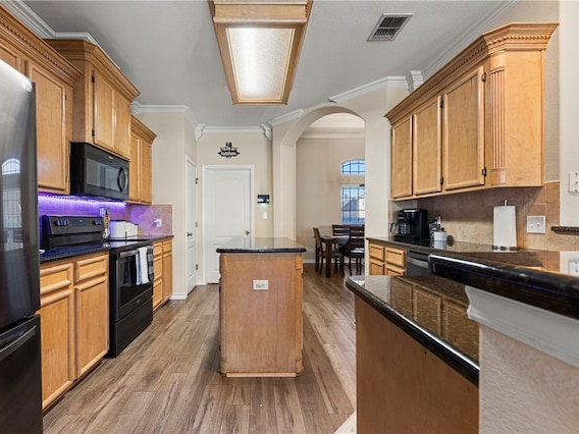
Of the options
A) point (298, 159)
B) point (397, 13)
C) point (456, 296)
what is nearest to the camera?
point (456, 296)

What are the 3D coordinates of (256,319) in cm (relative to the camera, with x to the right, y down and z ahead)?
(-25, 77, 229)

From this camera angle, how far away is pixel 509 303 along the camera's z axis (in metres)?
0.37

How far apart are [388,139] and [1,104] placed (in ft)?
10.9

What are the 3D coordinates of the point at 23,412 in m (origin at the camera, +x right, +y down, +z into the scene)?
(-1.18, 0.87, 1.33)

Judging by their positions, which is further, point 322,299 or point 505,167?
point 322,299

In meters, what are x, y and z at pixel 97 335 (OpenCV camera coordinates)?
(-1.48, 0.91, 2.31)

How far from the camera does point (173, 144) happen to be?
14.3 ft

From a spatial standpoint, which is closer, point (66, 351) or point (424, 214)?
point (66, 351)

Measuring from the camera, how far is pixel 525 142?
2052 mm

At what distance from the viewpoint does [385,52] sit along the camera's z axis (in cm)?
297

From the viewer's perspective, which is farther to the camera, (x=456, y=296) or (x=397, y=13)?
(x=397, y=13)

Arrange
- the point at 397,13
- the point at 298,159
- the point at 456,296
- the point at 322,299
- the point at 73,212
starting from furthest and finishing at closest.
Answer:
the point at 298,159
the point at 322,299
the point at 73,212
the point at 397,13
the point at 456,296

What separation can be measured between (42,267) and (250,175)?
12.6 feet

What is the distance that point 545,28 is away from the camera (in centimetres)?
197

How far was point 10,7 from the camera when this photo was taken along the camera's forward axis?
6.97 ft

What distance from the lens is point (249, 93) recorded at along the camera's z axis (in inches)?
115

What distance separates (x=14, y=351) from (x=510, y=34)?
10.5 feet

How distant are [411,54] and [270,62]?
1521 millimetres

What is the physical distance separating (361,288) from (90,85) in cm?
271

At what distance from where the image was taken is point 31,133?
139 centimetres

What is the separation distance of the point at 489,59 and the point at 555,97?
0.46 meters

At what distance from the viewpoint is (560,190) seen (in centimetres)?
195
